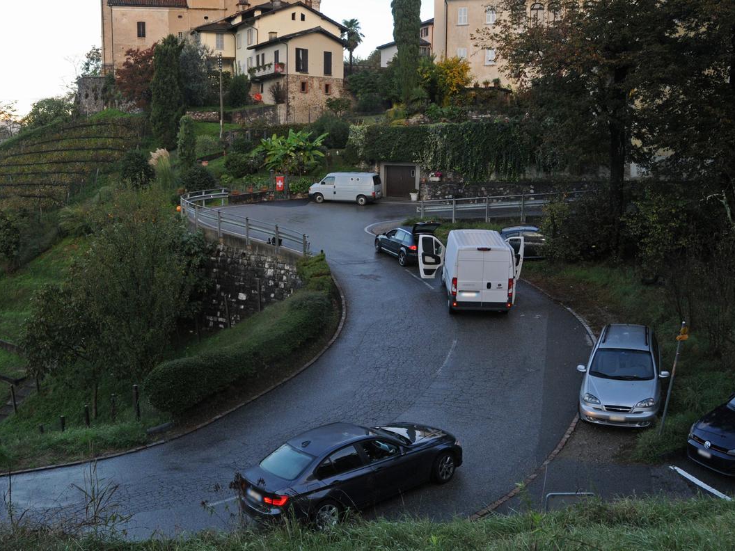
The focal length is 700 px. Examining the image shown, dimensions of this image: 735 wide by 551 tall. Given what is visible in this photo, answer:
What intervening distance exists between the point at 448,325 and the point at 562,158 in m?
17.9

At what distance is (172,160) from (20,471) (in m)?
43.0

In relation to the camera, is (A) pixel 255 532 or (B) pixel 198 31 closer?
(A) pixel 255 532

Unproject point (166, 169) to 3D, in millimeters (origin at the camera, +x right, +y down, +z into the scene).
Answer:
(-12744, -6715, 43346)

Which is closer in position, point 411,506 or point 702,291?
point 411,506

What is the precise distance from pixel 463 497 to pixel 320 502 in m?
2.63

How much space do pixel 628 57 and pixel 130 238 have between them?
15974 millimetres

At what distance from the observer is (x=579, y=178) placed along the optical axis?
38.9 metres

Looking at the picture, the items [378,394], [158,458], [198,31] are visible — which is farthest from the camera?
[198,31]

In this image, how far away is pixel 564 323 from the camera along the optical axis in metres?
20.4

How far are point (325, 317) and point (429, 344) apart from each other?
10.4 feet

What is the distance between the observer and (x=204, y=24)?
75.2 meters

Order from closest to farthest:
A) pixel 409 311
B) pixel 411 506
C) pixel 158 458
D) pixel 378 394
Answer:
pixel 411 506 < pixel 158 458 < pixel 378 394 < pixel 409 311

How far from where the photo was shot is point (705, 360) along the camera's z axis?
1619cm

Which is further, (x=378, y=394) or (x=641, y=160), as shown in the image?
(x=641, y=160)

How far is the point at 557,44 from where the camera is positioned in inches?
897

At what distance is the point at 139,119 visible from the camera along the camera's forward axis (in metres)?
63.8

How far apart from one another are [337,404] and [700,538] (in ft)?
30.3

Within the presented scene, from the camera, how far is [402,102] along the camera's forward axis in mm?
49067

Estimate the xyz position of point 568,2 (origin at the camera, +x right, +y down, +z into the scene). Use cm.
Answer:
(655, -892, 2329)

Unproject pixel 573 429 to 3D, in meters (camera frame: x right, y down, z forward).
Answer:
(3.94, 2.96, 13.71)

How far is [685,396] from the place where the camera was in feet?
46.9

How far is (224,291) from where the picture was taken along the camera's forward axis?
1080 inches
